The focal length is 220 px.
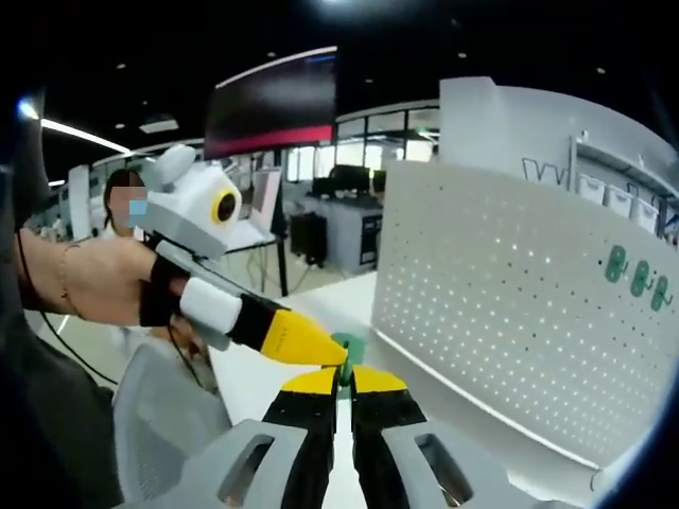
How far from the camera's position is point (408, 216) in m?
0.368

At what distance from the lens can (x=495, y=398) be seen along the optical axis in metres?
0.267

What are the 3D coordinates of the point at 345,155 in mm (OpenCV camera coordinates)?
(44, -2448, 4743)

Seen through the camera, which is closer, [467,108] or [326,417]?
[326,417]

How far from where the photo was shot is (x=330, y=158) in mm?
4886

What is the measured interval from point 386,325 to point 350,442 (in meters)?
0.266

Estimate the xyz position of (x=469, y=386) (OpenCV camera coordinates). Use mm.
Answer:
(226, 224, 313)

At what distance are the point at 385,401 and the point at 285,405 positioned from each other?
0.120 ft

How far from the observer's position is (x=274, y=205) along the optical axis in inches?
28.74

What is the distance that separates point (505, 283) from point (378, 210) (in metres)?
2.251

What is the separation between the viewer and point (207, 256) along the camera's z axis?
0.499 ft

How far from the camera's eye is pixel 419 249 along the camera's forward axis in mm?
365

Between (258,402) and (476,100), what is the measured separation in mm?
3163

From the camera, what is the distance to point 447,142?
2270 mm

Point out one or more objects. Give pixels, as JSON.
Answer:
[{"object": "green hook", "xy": [348, 348]}]

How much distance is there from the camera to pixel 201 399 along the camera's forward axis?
0.934 ft

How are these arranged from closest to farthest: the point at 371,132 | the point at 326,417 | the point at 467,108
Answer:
the point at 326,417 < the point at 467,108 < the point at 371,132

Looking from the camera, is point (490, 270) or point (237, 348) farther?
point (237, 348)
